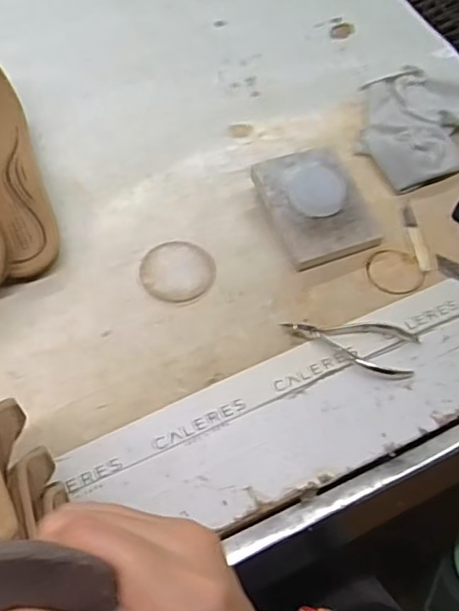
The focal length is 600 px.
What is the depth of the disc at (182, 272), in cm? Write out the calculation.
Opposite edges: (139, 272), (216, 272)
Actual size: about 6.2 cm
Size in pixels = 216 - 139 = 77 px
Depth = focal length * actual size / size in pixels = 600 * 6.2 / 77 = 48.3 cm
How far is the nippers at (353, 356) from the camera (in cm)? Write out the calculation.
Opposite edges: (291, 323), (418, 341)
Actual size: about 9.6 cm
Size in pixels = sqrt((418 - 291)^2 + (341 - 323)^2) = 128 px
Depth = focal length * actual size / size in pixels = 600 * 9.6 / 128 = 45.0 cm
